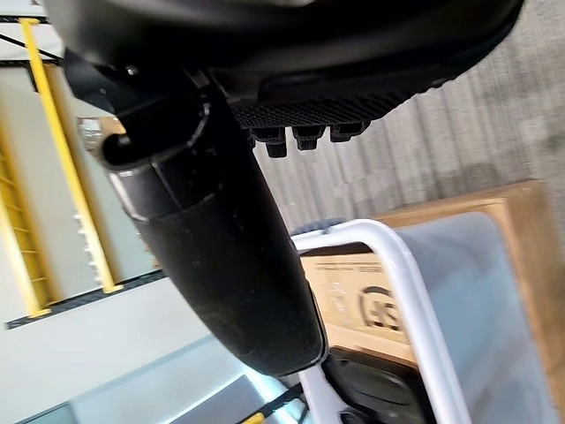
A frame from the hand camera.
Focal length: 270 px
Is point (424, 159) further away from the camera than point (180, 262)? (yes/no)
Yes
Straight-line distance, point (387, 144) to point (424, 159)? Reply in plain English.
I'd say 11.7 centimetres.
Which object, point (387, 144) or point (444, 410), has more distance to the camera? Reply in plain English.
Point (387, 144) is further away.
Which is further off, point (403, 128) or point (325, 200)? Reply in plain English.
It would be point (325, 200).
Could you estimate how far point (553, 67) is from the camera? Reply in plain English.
It's roughly 45.7 centimetres from the lens.
